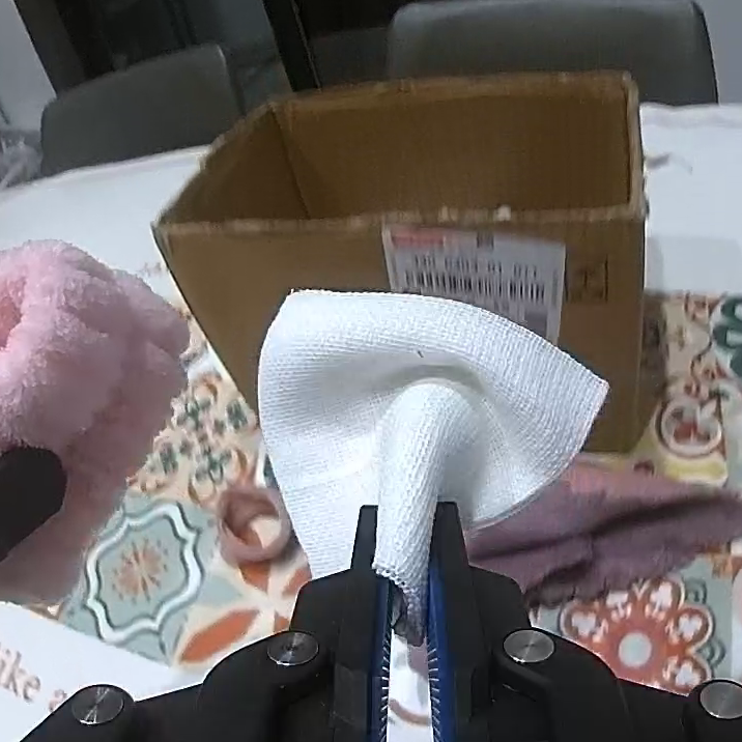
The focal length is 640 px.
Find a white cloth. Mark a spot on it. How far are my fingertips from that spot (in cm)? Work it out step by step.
Where the fingertips would meet: pixel (409, 530), depth: about 12.9 cm
White cloth: pixel (397, 405), depth: about 12.7 cm
Forward = object depth - fingertip depth = 12.7 - 12.9 = -0.2 cm
Right of the fingertips: about -0.2 cm
Down from the fingertips: about -2.6 cm
Total distance = sqrt(forward^2 + right^2 + down^2) = sqrt((-0.2)^2 + (-0.2)^2 + (-2.6)^2) = 2.6 cm
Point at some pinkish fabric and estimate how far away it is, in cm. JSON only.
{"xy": [58, 353], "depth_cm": 11.4}
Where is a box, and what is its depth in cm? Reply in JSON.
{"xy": [293, 203], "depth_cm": 42.3}
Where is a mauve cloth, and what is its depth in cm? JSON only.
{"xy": [599, 531], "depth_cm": 27.8}
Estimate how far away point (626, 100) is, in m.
0.31
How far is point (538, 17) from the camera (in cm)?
60.6
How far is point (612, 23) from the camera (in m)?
0.58
